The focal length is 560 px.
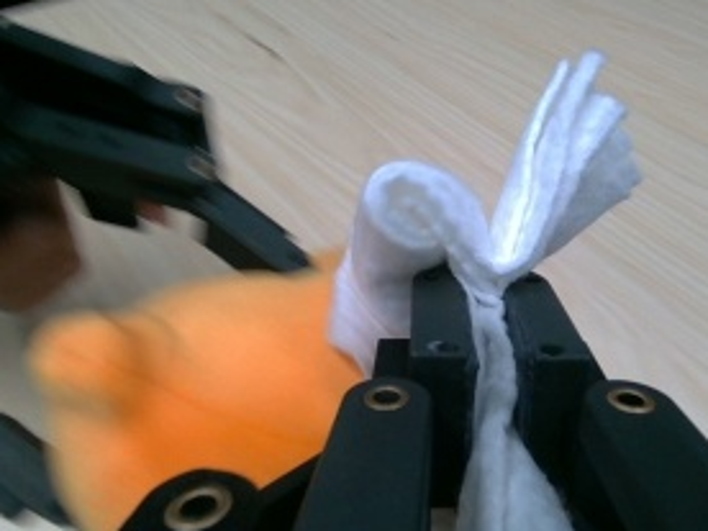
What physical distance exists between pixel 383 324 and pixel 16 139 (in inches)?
4.22

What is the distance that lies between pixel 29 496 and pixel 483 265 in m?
0.103

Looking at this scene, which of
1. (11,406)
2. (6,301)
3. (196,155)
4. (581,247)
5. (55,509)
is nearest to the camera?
(55,509)

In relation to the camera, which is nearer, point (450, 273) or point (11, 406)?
point (450, 273)

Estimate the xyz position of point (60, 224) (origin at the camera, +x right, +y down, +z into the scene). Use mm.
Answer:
(-92, -13, 188)

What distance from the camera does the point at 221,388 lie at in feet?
0.339

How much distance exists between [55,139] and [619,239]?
23.7cm

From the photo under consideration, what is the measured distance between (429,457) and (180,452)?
0.056m

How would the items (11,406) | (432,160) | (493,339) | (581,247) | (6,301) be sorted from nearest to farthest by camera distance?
1. (493,339)
2. (6,301)
3. (11,406)
4. (581,247)
5. (432,160)

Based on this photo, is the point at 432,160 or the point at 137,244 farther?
the point at 432,160

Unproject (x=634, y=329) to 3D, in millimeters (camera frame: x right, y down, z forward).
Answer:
(122, 28, 229)

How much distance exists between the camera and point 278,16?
0.446 m

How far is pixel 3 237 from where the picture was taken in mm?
176

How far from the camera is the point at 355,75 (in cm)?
38.0

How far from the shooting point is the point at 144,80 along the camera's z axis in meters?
0.158

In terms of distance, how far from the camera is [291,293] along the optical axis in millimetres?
120

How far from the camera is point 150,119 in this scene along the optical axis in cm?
16.3

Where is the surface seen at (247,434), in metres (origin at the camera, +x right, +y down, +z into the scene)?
(-0.018, 0.029, 0.099)

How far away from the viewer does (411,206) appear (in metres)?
0.092

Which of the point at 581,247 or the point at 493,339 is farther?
the point at 581,247

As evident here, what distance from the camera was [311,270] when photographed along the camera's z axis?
0.145 metres

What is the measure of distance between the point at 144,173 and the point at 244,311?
0.194ft

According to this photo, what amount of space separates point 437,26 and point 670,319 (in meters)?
0.292
